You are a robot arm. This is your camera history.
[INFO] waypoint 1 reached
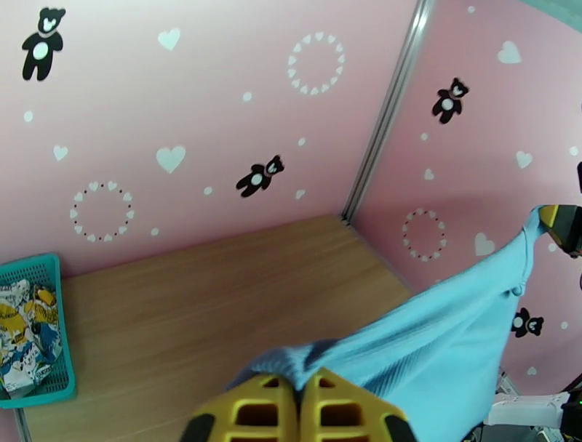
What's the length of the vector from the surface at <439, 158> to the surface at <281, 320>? 0.623 meters
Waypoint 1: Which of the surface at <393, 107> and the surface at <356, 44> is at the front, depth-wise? The surface at <356, 44>
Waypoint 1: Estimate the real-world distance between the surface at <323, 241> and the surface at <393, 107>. 0.483 meters
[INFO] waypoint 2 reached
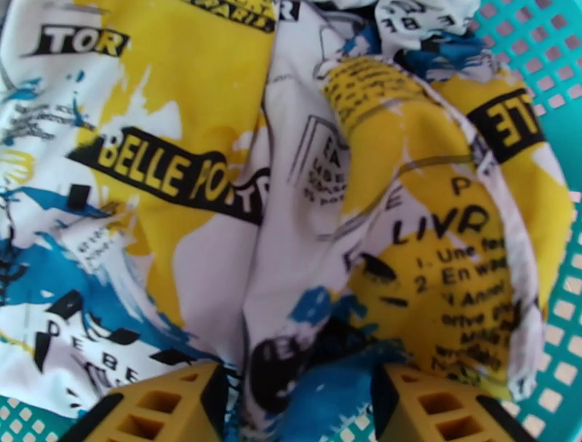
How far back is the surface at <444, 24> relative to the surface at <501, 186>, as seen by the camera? 0.028 meters
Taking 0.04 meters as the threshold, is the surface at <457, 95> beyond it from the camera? Yes
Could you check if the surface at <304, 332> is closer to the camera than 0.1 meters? Yes
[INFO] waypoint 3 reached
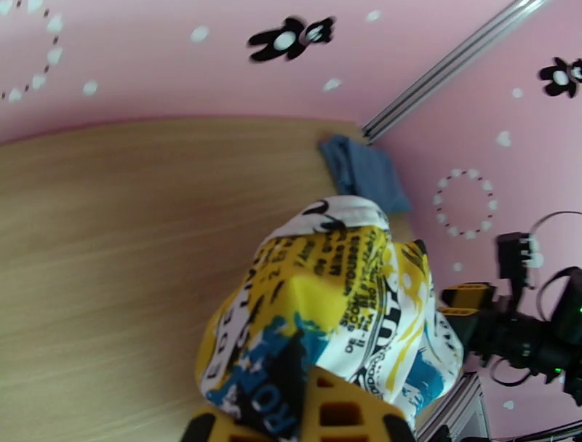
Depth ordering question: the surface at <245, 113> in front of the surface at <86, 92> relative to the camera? No
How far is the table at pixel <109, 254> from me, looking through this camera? 0.330 meters
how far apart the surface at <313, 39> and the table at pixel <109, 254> 0.440 meters
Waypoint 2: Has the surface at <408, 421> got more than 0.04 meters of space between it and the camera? Yes
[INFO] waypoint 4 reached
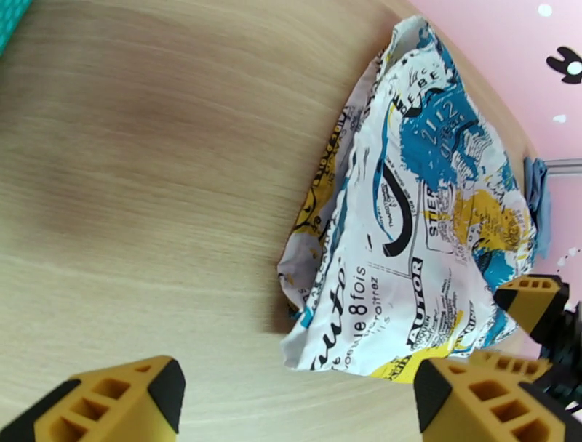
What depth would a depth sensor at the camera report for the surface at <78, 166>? 0.124 meters
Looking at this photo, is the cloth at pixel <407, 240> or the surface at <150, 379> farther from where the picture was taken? The cloth at pixel <407, 240>
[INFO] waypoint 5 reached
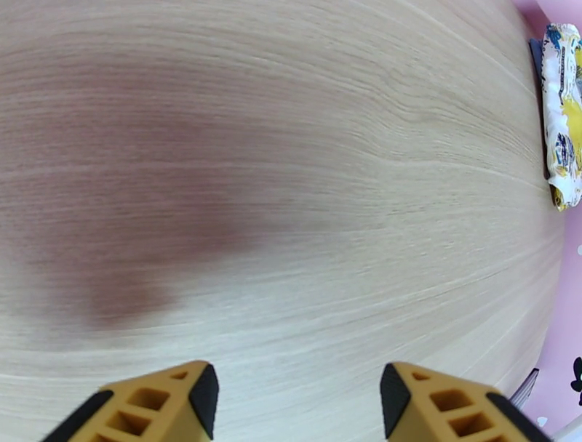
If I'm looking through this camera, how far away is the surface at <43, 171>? 0.083 meters
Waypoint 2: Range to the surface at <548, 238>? 0.063 meters
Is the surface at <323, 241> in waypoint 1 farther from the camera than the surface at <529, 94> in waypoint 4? Yes
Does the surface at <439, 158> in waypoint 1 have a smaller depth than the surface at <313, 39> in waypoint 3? No
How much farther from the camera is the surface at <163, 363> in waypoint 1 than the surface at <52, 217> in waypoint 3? 0.237 meters
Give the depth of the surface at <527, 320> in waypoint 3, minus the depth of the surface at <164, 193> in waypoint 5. 0.142 meters
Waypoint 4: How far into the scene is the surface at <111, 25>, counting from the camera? 0.123 meters
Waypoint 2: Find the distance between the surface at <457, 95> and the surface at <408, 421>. 0.095 meters
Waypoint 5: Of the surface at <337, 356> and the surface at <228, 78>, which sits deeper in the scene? The surface at <337, 356>
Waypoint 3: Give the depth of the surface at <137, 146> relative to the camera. 0.405 meters
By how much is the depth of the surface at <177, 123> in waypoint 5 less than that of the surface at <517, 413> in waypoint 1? 0.264 meters
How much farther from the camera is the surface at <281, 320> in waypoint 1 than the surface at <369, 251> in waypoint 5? 0.542 meters
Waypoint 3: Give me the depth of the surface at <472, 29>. 0.472 meters
